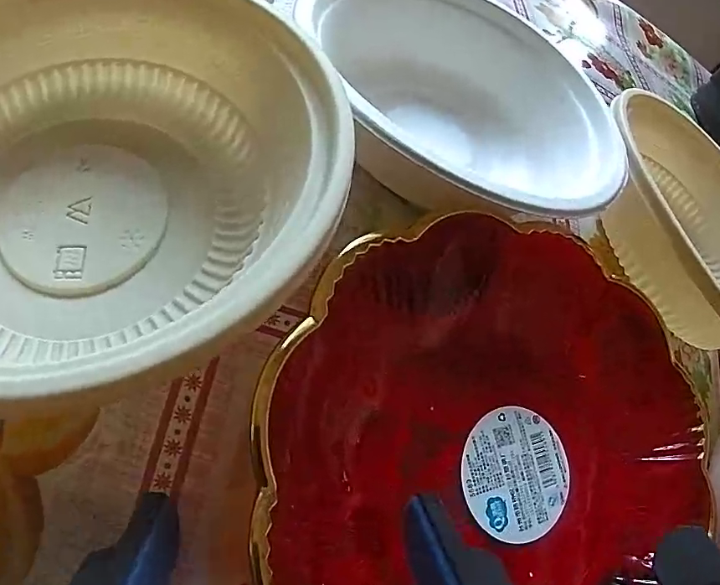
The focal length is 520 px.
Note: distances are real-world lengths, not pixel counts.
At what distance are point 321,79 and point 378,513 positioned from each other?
115 mm

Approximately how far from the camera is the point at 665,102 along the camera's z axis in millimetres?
230

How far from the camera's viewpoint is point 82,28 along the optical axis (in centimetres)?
13.8

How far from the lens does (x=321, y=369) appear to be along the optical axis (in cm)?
12.1

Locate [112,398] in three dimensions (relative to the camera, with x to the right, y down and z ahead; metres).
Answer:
(-0.042, 0.018, 0.080)

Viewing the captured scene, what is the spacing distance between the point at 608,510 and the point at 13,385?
175 millimetres

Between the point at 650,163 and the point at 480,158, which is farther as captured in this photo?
the point at 650,163

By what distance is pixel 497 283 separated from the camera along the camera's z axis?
0.526ft

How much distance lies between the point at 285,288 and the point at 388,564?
7.9 cm

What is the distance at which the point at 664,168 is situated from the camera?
253 millimetres

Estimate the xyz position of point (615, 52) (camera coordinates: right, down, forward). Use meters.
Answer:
(0.222, -0.210, 0.369)

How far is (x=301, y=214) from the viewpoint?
110 millimetres

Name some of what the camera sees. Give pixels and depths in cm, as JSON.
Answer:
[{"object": "large cream bowl", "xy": [81, 188], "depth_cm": 14.4}, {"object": "smaller cream bowl", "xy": [709, 221], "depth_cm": 25.2}]

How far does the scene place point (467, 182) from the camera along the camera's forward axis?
13.5 cm

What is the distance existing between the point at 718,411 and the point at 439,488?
176mm

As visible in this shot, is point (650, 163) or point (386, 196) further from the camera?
point (650, 163)

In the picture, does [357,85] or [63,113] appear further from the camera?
[357,85]

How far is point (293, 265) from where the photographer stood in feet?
0.323
